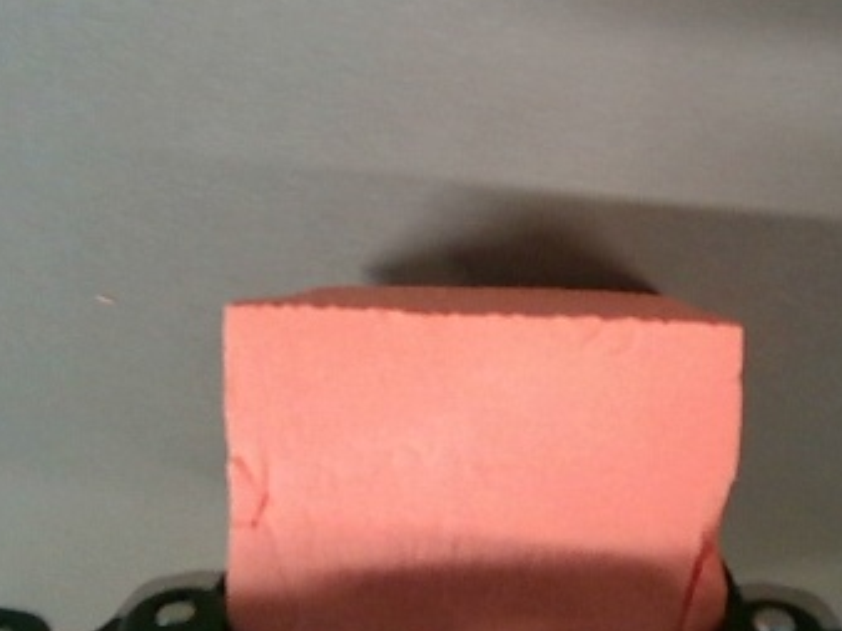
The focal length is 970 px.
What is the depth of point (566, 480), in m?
0.11
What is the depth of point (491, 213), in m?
0.17
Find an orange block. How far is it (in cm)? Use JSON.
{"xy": [479, 480], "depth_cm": 11.1}
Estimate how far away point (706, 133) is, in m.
0.16
